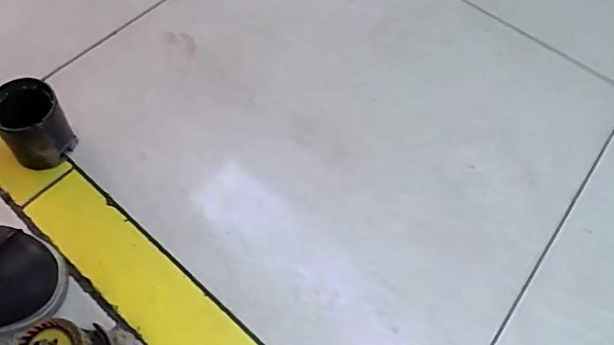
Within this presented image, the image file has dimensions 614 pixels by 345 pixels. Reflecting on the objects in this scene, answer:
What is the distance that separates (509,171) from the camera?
63.9 centimetres

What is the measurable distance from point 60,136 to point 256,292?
0.908 feet

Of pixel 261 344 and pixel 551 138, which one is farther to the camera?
pixel 551 138

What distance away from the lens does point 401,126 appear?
64.5cm

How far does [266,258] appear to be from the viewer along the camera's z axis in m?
0.54

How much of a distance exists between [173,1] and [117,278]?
1.366 feet

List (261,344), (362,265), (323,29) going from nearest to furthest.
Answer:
1. (261,344)
2. (362,265)
3. (323,29)

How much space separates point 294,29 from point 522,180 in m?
0.36

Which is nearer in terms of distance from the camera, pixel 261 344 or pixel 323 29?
pixel 261 344

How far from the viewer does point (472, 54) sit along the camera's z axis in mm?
708

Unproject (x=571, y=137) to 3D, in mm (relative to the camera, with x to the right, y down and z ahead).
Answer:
(342, -48, 674)

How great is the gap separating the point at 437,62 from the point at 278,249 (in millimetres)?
355

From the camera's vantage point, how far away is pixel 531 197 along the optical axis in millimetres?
626

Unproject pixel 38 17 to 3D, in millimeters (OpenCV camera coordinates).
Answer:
(-387, -224, 649)

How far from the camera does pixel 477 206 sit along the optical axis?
2.014 ft

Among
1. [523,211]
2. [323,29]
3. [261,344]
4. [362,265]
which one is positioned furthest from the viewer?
[323,29]

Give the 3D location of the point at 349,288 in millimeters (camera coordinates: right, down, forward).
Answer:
(44, 123, 537)

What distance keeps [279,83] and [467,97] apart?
25.1 cm

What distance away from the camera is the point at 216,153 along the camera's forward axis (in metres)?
0.60

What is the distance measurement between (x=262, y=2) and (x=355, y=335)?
47.5 centimetres

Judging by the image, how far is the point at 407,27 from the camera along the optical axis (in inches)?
28.38

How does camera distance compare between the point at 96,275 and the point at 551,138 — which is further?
the point at 551,138

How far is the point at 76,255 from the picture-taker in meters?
0.51
